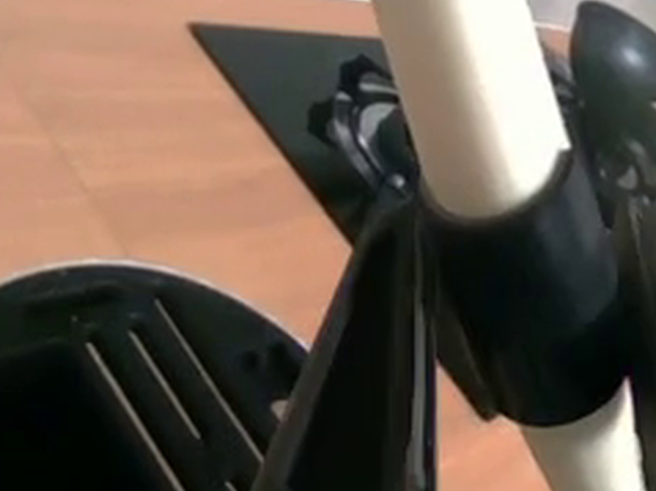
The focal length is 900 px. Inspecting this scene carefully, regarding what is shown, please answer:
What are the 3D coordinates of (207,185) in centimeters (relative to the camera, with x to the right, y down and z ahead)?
(-8.3, -4.3, 65.9)

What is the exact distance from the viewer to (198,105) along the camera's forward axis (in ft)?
2.359

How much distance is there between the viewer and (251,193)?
67.7 cm

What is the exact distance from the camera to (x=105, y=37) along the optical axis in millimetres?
714

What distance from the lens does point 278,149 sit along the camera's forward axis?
724 millimetres

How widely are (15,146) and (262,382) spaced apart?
1.232 feet

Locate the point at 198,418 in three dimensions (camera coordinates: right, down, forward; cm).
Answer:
(-3.5, 4.8, 25.6)

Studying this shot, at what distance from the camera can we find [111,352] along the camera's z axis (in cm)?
25.5

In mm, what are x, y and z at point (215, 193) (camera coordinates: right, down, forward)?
(-78, -38, 660)

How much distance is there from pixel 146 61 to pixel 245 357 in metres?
0.488

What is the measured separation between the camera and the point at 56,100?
2.110 feet

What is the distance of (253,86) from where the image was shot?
76.5cm

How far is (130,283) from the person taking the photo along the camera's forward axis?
27.3 cm

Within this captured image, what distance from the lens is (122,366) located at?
25.4 cm
